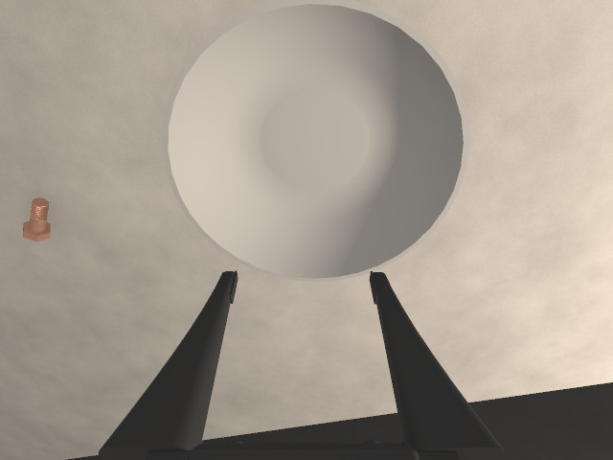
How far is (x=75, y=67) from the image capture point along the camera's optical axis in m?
0.222

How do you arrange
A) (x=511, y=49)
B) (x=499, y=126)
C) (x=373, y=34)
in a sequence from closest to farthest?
(x=373, y=34) < (x=511, y=49) < (x=499, y=126)

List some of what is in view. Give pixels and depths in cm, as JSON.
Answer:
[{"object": "bolt", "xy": [37, 221], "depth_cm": 26.9}]

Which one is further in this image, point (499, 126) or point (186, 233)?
point (186, 233)

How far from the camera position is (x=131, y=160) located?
0.254 meters

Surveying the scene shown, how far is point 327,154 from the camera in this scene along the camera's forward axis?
0.800 ft

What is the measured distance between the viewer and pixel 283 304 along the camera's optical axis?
326mm

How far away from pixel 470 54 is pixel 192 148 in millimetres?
162

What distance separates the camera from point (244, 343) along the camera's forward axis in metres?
0.356

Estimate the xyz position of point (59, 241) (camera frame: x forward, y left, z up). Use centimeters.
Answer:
(29.4, 18.6, -0.9)

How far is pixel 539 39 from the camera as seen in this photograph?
20.7 cm

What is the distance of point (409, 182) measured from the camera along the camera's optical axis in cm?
23.9

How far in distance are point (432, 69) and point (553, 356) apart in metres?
0.304

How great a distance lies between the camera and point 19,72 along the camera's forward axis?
0.736 ft

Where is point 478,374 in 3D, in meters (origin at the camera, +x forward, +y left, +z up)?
(0.372, -0.164, -0.137)

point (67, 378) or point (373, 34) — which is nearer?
point (373, 34)

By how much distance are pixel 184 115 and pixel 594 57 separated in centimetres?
22.2

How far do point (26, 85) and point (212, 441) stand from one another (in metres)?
0.630
